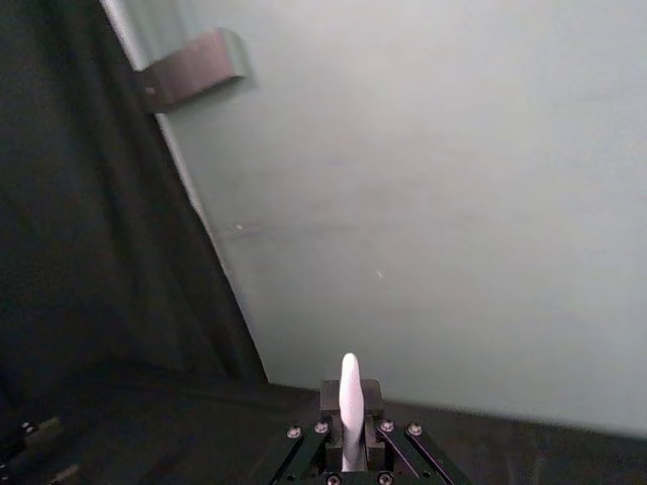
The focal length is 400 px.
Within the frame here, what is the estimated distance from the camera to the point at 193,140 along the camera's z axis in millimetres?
863

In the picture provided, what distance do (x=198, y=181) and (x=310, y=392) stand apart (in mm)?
560

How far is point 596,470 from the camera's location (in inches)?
13.75

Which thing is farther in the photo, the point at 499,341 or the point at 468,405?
the point at 468,405

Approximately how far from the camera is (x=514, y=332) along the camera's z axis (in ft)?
2.379

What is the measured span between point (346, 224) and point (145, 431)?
0.487 meters

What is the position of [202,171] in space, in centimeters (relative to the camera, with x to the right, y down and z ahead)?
(-26.9, -16.0, 88.9)

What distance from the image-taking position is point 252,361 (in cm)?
105.9

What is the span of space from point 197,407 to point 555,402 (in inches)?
25.62

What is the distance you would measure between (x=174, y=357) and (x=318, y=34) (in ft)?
2.544

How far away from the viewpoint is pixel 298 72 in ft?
2.266

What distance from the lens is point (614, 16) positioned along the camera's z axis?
478 millimetres

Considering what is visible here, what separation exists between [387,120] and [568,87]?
0.258 meters

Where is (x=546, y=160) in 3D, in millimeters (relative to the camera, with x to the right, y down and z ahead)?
(327, -121, 579)

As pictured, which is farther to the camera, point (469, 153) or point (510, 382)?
point (510, 382)

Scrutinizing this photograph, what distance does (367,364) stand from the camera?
920 mm

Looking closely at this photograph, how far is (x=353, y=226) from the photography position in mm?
779

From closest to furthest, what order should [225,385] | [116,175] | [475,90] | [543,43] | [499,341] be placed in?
[543,43]
[475,90]
[225,385]
[499,341]
[116,175]

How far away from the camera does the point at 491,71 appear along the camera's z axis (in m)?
0.561

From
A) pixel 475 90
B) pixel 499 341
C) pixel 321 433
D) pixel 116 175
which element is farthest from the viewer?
pixel 116 175

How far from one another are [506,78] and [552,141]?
112 millimetres

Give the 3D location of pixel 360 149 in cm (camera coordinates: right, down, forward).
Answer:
(6.6, -16.6, 70.3)
